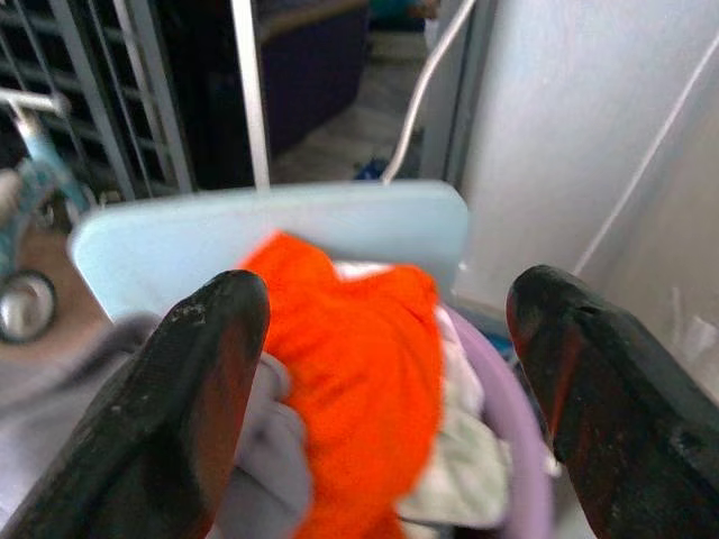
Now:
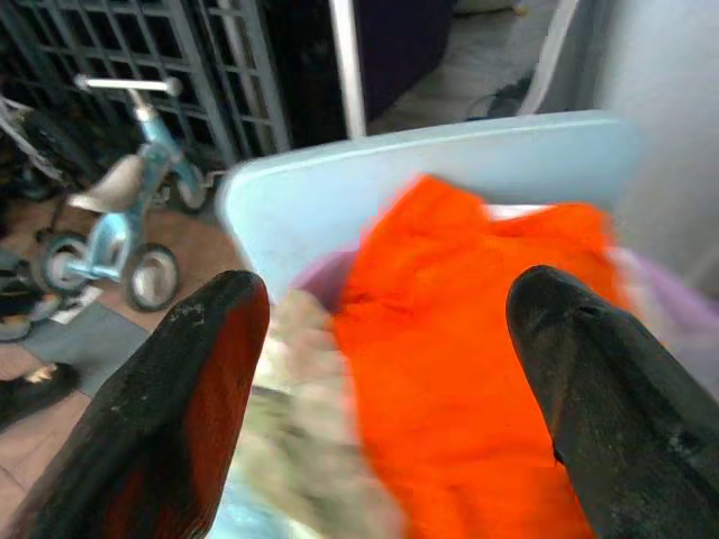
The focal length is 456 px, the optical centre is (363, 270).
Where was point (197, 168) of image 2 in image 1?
[88, 188]
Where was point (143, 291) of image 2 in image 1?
[9, 321]
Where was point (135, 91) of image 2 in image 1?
[17, 104]
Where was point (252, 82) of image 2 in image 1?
[152, 107]
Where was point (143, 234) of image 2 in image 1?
[15, 258]
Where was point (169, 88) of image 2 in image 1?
[56, 105]
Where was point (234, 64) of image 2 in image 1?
[135, 87]
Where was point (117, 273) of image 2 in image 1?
out of view
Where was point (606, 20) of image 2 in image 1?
[476, 92]
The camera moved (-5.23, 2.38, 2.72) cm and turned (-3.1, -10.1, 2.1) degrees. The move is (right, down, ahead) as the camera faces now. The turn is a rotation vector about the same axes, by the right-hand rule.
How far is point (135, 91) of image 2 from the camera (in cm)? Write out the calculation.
In image 1: (17, 104)
Lens distortion: small
With the camera's turn undone = (17, 104) rotated by (3.1, 10.1, -2.1) degrees = (119, 105)
Shift in x = 119 - 135 = -16 px
Pixels from centre = 119 - 363 = -244 px
Depth = (focal length · move right - pixels from centre · move ahead) / shift = (456 · (-5.23) - (-244) · 2.72) / (-16) = (-2384.88 - (-663.68)) / (-16) = -1721.2 / (-16) = 107.6 cm
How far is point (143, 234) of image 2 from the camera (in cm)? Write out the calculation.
In image 1: (15, 258)
Lens distortion: small
With the camera's turn undone = (15, 258) rotated by (3.1, 10.1, -2.1) degrees = (127, 246)
Shift in x = 127 - 143 = -16 px
Pixels from centre = 127 - 363 = -236 px
Depth = (focal length · move right - pixels from centre · move ahead) / shift = (456 · (-5.23) - (-236) · 2.72) / (-16) = (-2384.88 - (-641.92)) / (-16) = -1742.96 / (-16) = 108.9 cm
